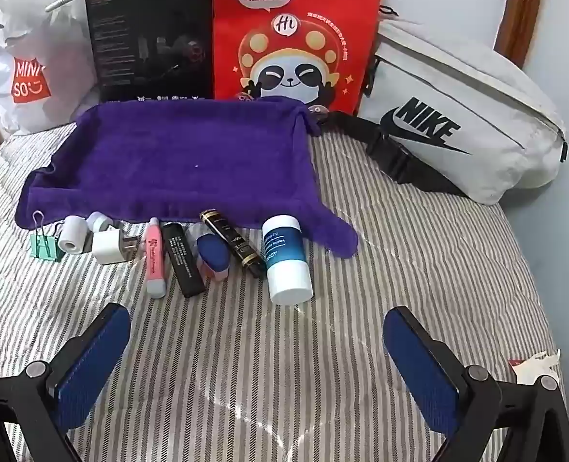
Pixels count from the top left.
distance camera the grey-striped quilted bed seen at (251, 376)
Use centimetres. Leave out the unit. 21.0
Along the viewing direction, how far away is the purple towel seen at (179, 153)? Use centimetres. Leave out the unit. 36.3
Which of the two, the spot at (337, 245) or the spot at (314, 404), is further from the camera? spot at (337, 245)
